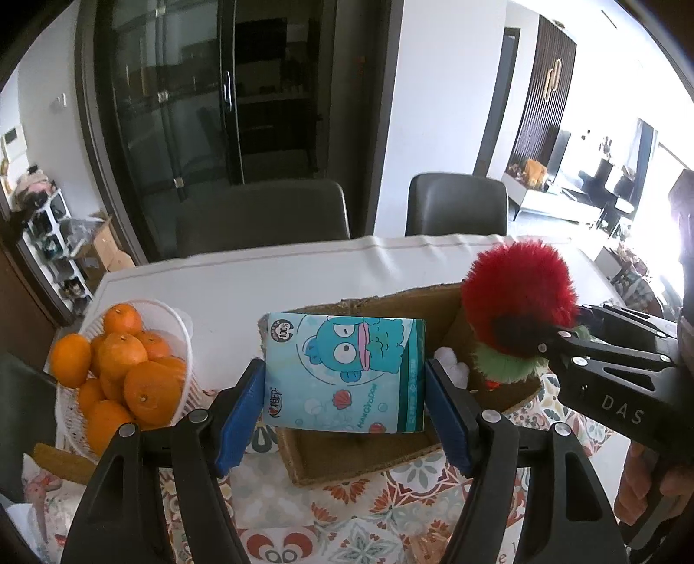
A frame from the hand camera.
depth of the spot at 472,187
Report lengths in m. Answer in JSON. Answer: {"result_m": 0.641}
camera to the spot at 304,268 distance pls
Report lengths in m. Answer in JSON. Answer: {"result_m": 0.495}
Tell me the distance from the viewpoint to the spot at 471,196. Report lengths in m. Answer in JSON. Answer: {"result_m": 0.647}
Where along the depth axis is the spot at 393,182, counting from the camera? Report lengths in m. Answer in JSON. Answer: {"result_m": 1.351}
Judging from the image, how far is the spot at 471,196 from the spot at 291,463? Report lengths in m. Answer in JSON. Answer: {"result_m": 0.741}
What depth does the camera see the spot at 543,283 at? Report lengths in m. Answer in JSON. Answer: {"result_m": 0.111}
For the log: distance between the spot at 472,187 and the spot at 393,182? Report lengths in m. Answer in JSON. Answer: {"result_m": 0.781}
